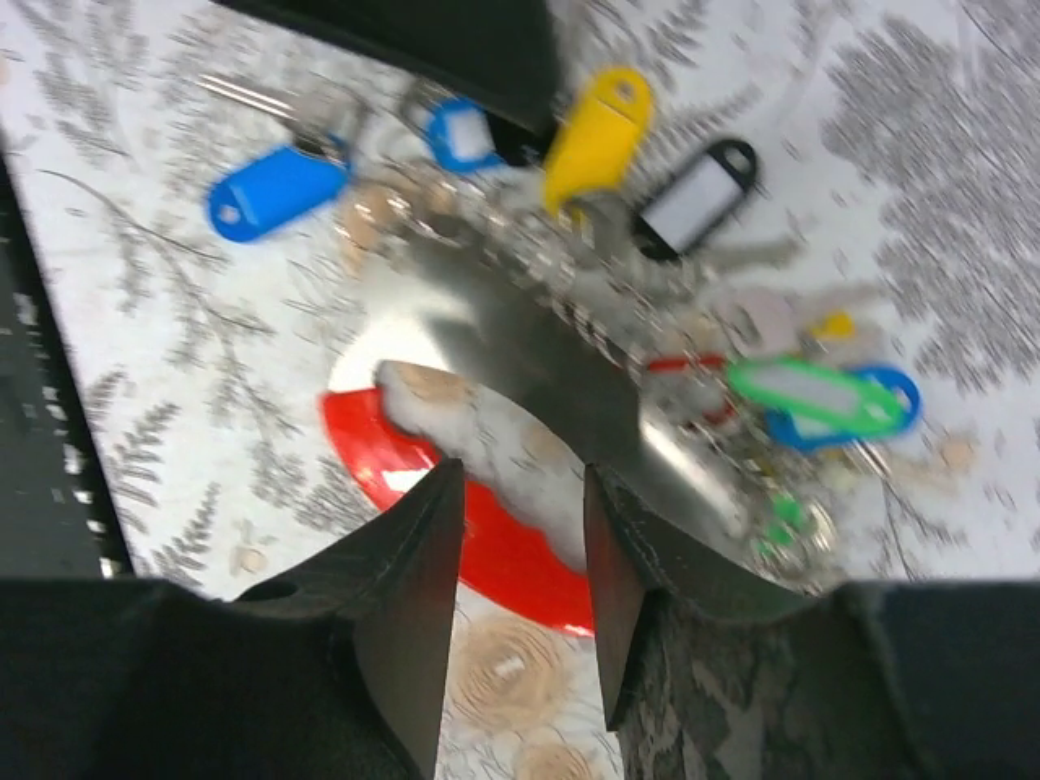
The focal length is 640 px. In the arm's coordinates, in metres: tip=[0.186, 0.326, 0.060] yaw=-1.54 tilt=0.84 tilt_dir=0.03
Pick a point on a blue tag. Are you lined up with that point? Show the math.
Blue tag: at (286, 182)
Where the gripper would land, going straight down: (525, 449)
Offset right in the picture ≈ -0.073 m
Offset up in the picture ≈ 0.083 m
Picture right, in the arm's axes = (cos(yaw), sin(yaw)) = (cos(-1.54), sin(-1.54)) = (0.031, -1.000)
Picture up, in the arm's axes = (-sin(yaw), cos(yaw)) = (1.000, 0.031)
Move = offset right × picture right + offset up × picture up = -0.073 × (0.031, -1.000) + 0.083 × (1.000, 0.031) = (0.081, 0.076) m
Goal = tip + move = (0.186, 0.326) + (0.081, 0.076) = (0.267, 0.402) m
Distance to move = √(0.081² + 0.076²) = 0.111 m
Lined up (within 0.02 m)? 0.111 ≥ 0.02, so no
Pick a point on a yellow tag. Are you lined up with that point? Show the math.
Yellow tag: at (602, 134)
Where the gripper would land, going straight down: (525, 449)
Offset right in the picture ≈ 0.023 m
Offset up in the picture ≈ 0.096 m
Picture right, in the arm's axes = (cos(yaw), sin(yaw)) = (cos(-1.54), sin(-1.54)) = (0.031, -1.000)
Picture up, in the arm's axes = (-sin(yaw), cos(yaw)) = (1.000, 0.031)
Move = offset right × picture right + offset up × picture up = 0.023 × (0.031, -1.000) + 0.096 × (1.000, 0.031) = (0.097, -0.020) m
Goal = tip + move = (0.186, 0.326) + (0.097, -0.020) = (0.283, 0.306) m
Distance to move = √(0.097² + (-0.020)²) = 0.099 m
Lined up (within 0.02 m)? 0.099 ≥ 0.02, so no
